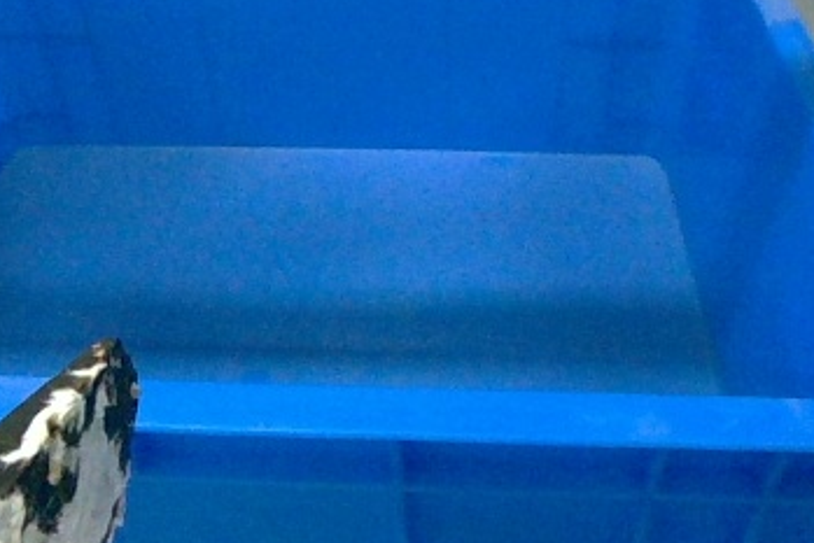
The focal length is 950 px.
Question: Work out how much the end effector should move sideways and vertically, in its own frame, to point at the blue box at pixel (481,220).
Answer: Right: 0.5 inches, down: 8.6 inches

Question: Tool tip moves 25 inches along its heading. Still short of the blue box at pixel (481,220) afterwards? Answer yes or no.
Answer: No

